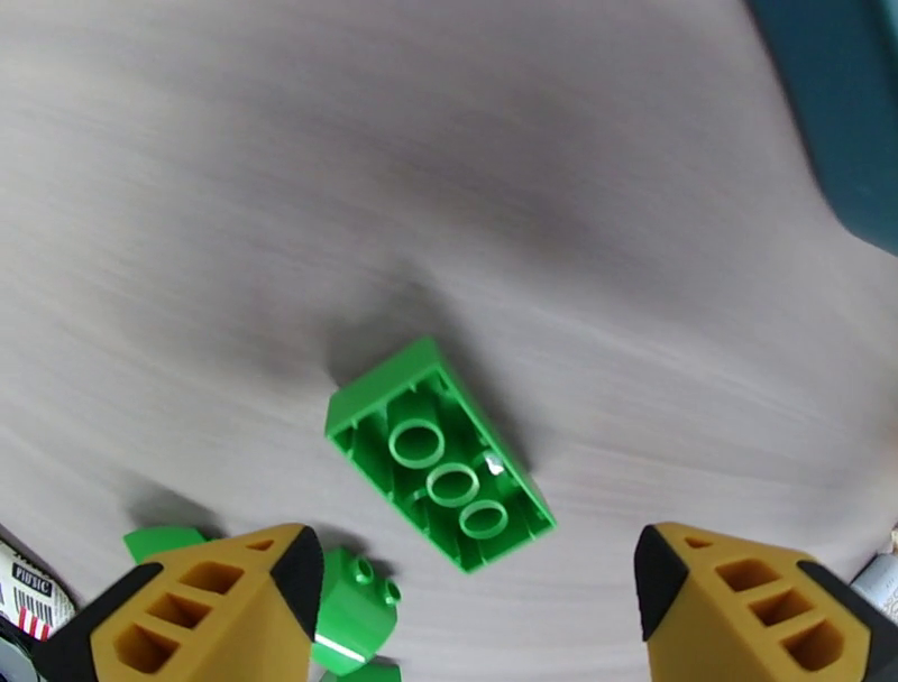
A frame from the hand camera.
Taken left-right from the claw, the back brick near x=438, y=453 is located 0.3 inches to the left.
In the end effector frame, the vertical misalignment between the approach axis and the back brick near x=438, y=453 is 0.4 inches up.
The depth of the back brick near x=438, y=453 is 4.3 inches.
